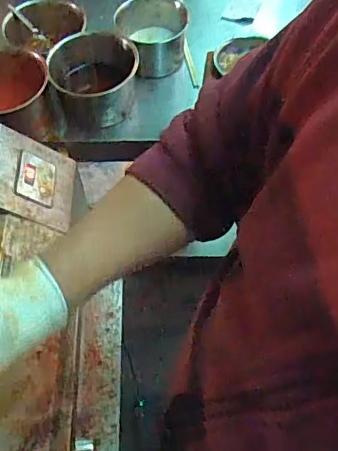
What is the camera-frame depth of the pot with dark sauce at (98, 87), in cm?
88.3
